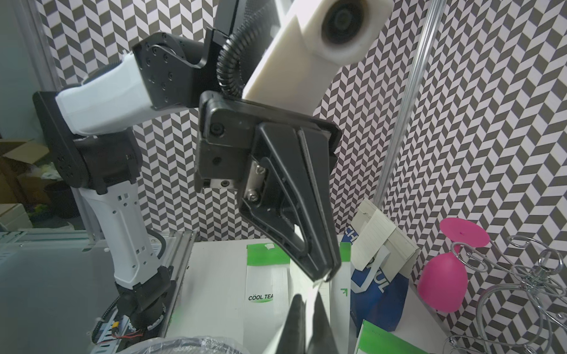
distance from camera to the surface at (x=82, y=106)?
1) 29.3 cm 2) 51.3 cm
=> 1
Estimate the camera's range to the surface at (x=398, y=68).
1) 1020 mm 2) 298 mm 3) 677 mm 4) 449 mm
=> 3
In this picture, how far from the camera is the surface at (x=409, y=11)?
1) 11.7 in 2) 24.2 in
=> 2
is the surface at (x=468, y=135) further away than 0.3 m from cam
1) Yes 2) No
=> 1
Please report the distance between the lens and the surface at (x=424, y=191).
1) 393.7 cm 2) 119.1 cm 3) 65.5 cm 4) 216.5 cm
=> 3
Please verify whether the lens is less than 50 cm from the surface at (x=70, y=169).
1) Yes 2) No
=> 1
